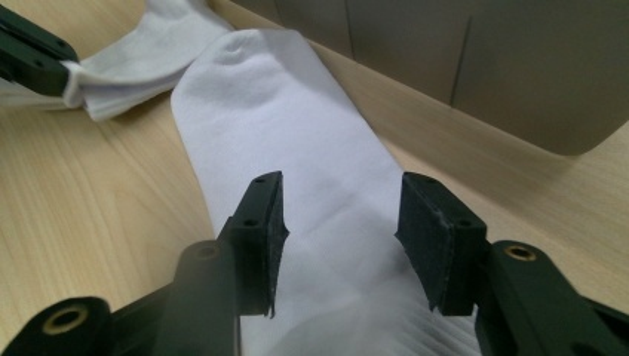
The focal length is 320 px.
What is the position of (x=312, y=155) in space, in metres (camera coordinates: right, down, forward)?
(-0.001, -0.010, 0.151)

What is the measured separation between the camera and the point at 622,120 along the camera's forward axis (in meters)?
0.108

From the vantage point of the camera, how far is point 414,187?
3.39 inches

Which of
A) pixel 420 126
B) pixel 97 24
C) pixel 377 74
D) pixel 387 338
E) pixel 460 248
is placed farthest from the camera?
pixel 97 24

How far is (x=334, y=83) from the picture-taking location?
0.552 feet

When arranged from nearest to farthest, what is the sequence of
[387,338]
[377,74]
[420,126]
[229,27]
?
[387,338], [420,126], [377,74], [229,27]

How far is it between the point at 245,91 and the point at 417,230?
0.405 ft

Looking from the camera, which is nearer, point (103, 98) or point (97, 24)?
point (103, 98)

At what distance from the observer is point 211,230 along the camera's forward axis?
0.452 feet

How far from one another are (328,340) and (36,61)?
182 millimetres

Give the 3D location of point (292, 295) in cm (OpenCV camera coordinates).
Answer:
(-0.8, 4.5, 12.1)

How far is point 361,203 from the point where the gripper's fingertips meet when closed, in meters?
0.025

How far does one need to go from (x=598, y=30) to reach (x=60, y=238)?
0.730 ft

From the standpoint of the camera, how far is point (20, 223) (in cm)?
16.5

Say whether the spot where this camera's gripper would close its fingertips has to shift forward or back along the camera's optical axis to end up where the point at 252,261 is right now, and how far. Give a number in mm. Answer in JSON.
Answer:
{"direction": "back", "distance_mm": 41}

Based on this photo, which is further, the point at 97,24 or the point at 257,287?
the point at 97,24

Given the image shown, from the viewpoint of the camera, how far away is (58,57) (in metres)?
0.162

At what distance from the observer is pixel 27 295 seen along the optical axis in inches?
5.59

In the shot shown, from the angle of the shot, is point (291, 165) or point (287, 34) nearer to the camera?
point (291, 165)

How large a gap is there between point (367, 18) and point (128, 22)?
0.207 m

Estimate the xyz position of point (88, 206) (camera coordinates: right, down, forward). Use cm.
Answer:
(-11.4, 1.5, 16.2)

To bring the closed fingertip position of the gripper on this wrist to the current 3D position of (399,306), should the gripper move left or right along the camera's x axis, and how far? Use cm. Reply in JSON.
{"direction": "right", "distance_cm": 2.1}

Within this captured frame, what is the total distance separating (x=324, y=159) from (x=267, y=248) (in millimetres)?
81

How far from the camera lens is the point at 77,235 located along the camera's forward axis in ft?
0.506

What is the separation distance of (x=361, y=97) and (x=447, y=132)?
4.6 centimetres

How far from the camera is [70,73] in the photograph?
0.160 metres

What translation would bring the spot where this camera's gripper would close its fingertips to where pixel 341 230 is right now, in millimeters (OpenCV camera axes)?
(2, 15, 18)
